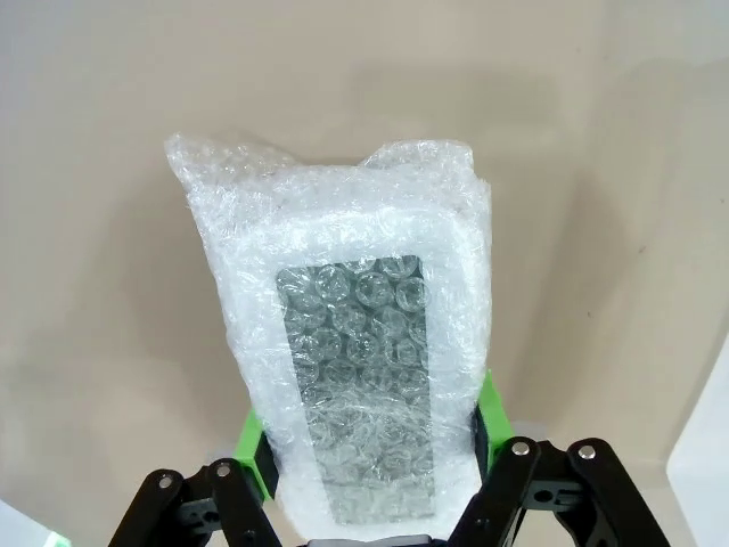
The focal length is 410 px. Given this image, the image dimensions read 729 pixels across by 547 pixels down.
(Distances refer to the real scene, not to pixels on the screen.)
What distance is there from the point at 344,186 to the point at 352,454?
8.1cm

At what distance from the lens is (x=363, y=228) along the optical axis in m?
0.100

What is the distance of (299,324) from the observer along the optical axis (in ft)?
0.351

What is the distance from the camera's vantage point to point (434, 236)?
10.1cm

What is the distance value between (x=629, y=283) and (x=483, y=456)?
113 millimetres

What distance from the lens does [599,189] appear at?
0.496 feet

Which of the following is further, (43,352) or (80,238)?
(43,352)

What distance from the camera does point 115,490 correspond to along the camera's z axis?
0.719ft

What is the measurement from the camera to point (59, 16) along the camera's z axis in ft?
0.418

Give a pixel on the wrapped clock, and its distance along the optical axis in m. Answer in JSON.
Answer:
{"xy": [347, 354], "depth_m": 0.110}

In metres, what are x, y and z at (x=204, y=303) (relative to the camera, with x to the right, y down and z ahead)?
(-0.071, 0.010, 0.172)

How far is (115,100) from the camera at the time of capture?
0.470ft

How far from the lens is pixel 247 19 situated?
0.438 feet

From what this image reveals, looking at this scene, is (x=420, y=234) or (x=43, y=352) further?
(x=43, y=352)

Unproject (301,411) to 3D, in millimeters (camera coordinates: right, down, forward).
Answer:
(-19, 39, 117)

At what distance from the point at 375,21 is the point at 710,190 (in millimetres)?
172

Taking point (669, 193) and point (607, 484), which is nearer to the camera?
point (607, 484)

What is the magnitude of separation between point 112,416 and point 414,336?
0.626 ft
